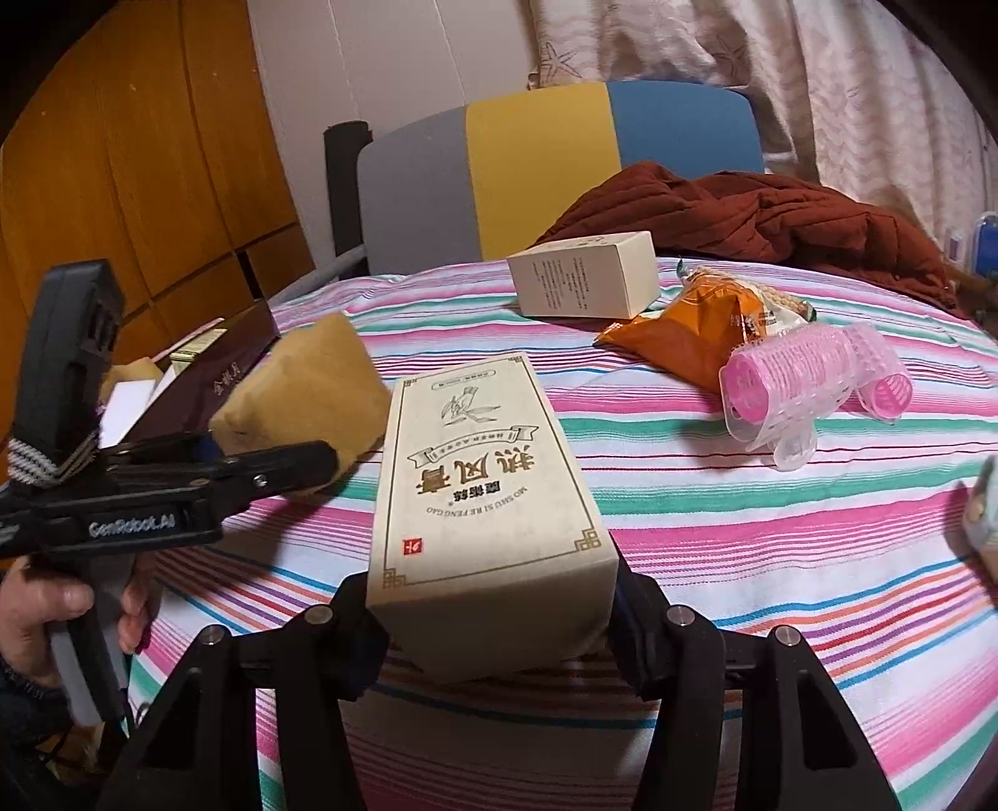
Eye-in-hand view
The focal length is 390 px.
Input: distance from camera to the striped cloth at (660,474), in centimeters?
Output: about 14 cm
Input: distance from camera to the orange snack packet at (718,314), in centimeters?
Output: about 15 cm
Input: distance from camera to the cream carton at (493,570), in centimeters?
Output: about 7 cm
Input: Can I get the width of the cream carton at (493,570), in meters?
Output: about 0.05 m
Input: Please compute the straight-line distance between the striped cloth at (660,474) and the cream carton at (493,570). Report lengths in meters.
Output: about 0.10 m
